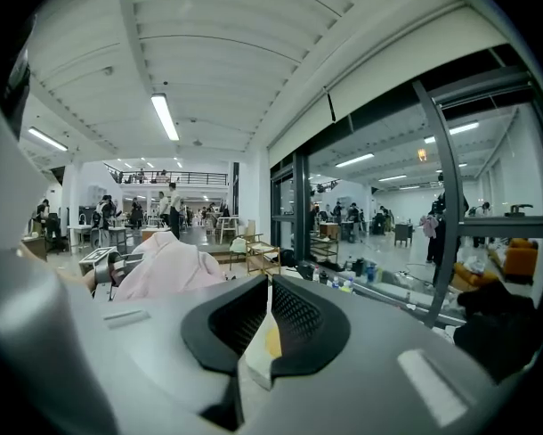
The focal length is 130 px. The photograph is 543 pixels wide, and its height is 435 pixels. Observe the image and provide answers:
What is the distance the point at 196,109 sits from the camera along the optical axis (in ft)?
5.409

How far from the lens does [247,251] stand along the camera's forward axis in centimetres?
227.8

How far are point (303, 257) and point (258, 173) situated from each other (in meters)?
1.771

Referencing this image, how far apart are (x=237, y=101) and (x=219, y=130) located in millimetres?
920

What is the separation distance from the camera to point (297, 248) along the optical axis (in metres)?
1.888

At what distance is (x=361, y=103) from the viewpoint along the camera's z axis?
0.802 meters

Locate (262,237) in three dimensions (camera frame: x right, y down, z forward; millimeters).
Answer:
(-186, 399, 2665)

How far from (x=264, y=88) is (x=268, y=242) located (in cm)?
262.1

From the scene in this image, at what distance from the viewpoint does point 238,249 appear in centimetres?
251.2

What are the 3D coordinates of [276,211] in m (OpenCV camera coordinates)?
(0.098, -0.117, 2.705)

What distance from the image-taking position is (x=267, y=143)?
8.020 ft

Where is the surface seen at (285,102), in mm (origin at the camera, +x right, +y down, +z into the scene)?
(186, -1521, 1460)

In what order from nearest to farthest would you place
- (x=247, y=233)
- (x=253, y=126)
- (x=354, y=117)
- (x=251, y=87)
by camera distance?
(x=354, y=117) → (x=251, y=87) → (x=253, y=126) → (x=247, y=233)

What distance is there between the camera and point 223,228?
3533 millimetres

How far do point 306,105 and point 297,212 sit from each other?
144.3cm

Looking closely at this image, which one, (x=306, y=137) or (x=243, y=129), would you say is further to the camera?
(x=243, y=129)

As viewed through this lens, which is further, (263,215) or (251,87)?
(263,215)

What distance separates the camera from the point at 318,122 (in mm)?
1296

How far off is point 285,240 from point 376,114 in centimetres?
238.6

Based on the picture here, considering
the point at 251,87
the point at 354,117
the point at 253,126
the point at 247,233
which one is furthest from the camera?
the point at 247,233

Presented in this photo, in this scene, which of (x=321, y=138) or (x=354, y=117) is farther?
(x=321, y=138)

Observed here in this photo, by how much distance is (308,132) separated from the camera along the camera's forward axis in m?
1.474

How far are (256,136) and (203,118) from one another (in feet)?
3.617
